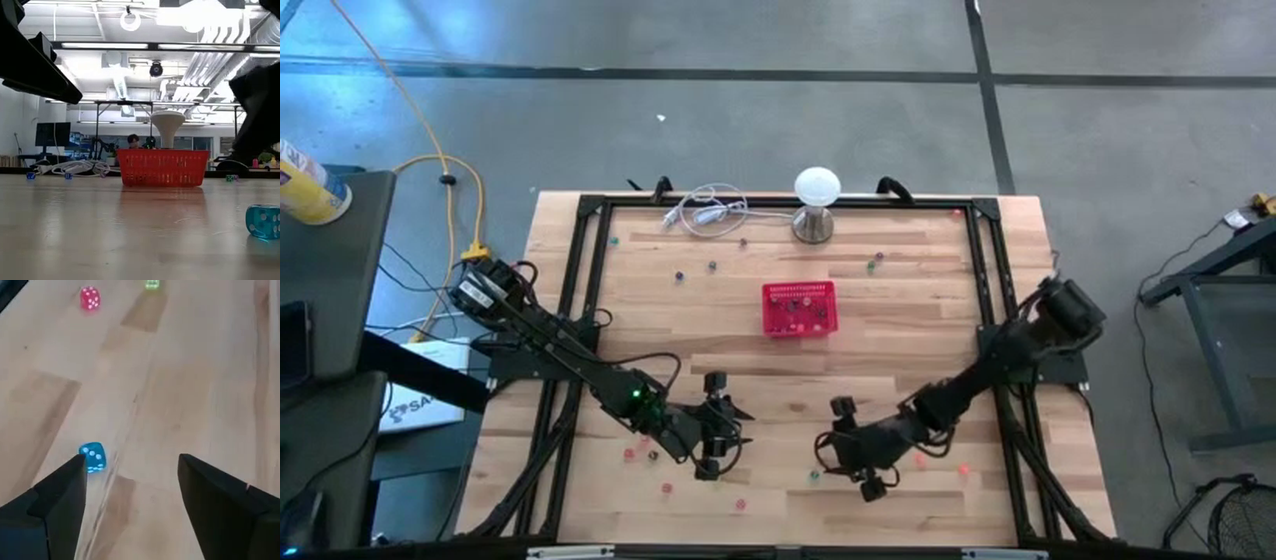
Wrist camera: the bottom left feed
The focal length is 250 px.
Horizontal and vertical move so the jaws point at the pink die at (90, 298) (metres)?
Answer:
Left 0.030 metres / up 0.078 metres
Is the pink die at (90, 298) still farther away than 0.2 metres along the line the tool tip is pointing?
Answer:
No
